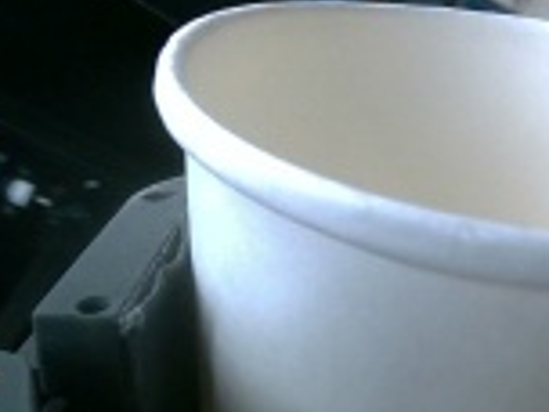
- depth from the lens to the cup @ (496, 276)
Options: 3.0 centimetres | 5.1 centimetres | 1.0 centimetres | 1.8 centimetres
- 5.1 centimetres
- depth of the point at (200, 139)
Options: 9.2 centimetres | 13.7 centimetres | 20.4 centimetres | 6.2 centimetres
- 6.2 centimetres
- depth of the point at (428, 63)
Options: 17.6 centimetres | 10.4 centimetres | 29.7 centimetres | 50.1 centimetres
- 10.4 centimetres
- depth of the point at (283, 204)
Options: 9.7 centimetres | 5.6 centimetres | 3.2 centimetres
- 5.6 centimetres
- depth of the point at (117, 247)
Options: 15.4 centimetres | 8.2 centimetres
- 8.2 centimetres
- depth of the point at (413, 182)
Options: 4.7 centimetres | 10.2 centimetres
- 10.2 centimetres
